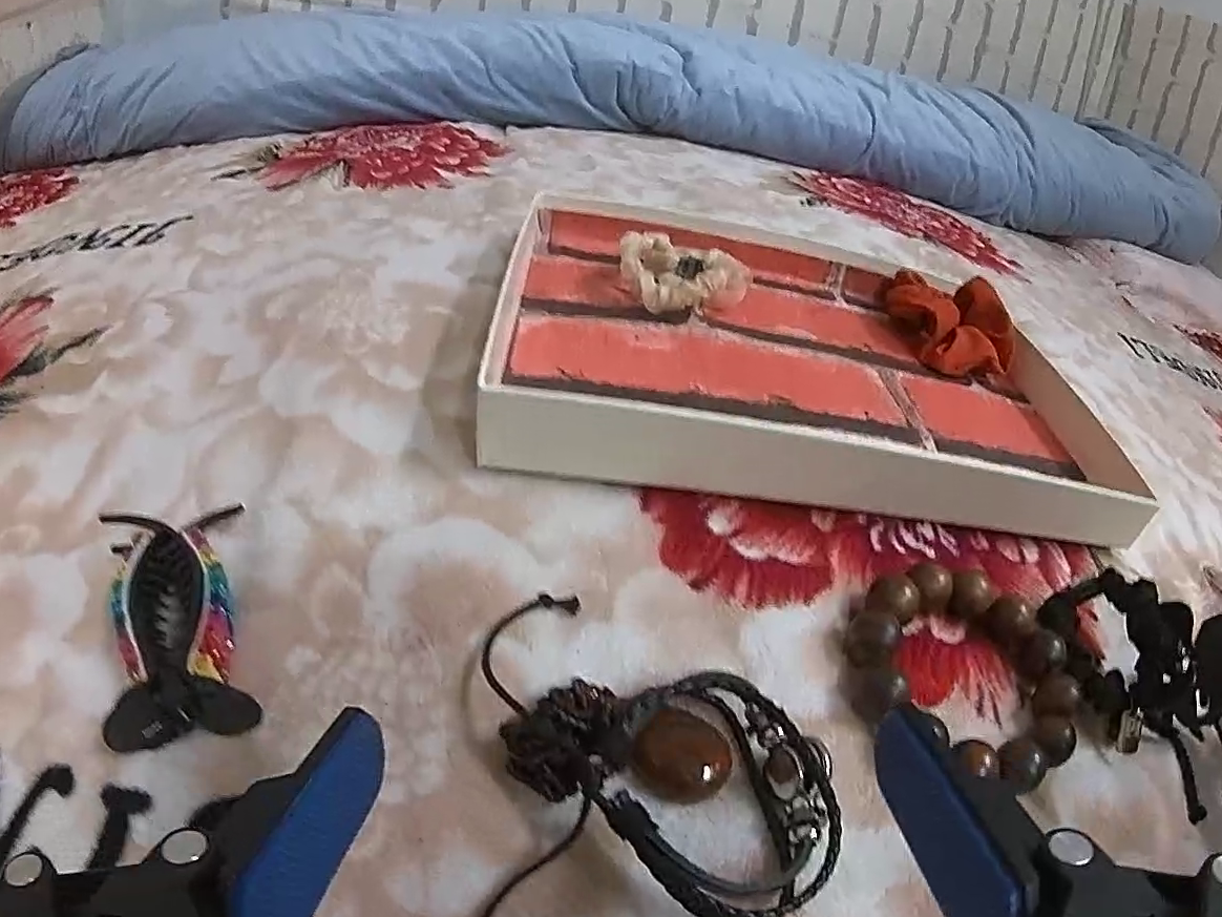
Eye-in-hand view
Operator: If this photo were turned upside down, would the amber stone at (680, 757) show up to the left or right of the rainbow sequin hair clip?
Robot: left
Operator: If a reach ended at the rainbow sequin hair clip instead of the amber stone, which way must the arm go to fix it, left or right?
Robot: right
